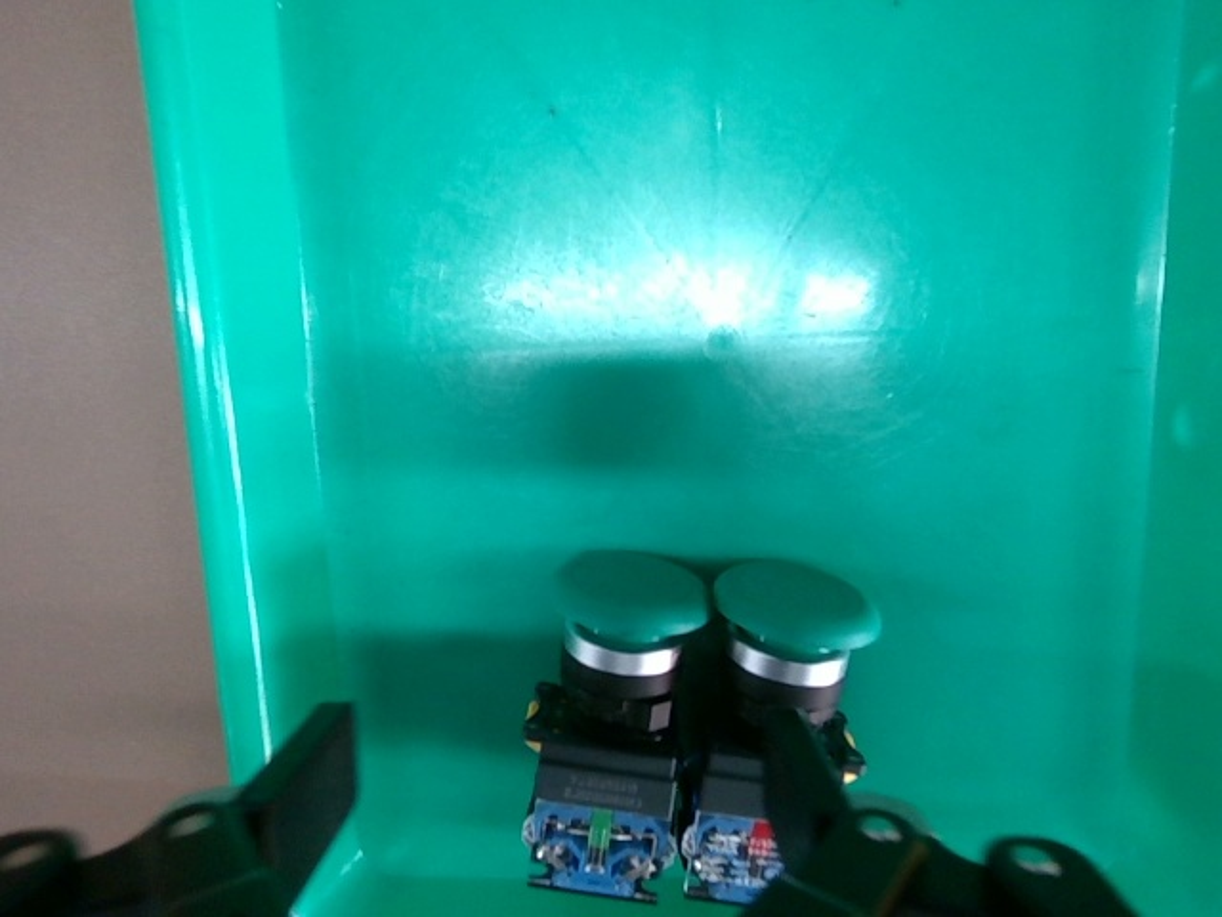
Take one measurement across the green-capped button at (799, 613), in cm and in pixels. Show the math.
Real size ≈ 3.9 cm
Endpoints: (715, 585), (876, 639)
Apparent size = √((876 − 715)² + (639 − 585)²) = 170 px
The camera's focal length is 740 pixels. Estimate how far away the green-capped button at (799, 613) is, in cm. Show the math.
Distance from the camera = focal length × real size / apparent size = 740 × 3.9 / 170 = 17.0 cm
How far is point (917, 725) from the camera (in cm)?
19.6
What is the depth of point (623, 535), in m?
0.193
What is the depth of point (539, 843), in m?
0.176
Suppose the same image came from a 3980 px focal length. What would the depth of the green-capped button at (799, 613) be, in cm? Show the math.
Distance from the camera = focal length × real size / apparent size = 3980 × 3.9 / 170 = 91.3 cm
